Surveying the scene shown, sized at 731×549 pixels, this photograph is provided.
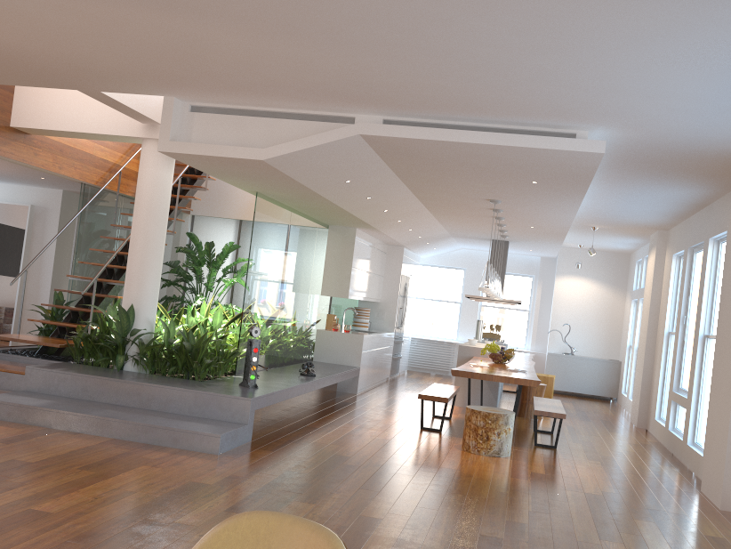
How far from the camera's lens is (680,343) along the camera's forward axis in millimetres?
9068

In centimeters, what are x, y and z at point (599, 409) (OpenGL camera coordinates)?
(371, -214, -1238)

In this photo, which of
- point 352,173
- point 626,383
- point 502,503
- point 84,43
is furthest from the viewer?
point 626,383

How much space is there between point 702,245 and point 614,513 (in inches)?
165

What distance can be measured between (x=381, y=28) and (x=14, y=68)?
131 inches

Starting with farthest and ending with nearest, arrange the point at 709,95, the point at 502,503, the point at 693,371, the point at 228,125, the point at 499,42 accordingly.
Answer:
the point at 693,371 > the point at 228,125 > the point at 502,503 > the point at 709,95 > the point at 499,42

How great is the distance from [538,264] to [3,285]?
31.0 ft

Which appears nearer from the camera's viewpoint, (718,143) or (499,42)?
(499,42)

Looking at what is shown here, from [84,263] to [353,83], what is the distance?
5.56m

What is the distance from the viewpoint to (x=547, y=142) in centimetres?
568

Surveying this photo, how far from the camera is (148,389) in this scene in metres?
6.73

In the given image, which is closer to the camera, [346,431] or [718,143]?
[718,143]

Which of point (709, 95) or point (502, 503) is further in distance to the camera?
point (502, 503)

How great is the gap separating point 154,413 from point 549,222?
18.0 ft

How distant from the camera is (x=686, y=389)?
871cm

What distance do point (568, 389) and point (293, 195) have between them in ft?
26.5

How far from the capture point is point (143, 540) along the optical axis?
385cm

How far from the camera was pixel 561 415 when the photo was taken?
25.8ft

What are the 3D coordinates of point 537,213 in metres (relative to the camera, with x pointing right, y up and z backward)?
(2.02, 0.71, -9.20)

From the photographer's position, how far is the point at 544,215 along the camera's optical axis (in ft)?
30.4

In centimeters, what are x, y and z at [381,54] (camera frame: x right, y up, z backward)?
(9, 127, -458)

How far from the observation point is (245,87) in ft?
18.8

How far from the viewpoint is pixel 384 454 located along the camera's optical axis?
6.72 metres
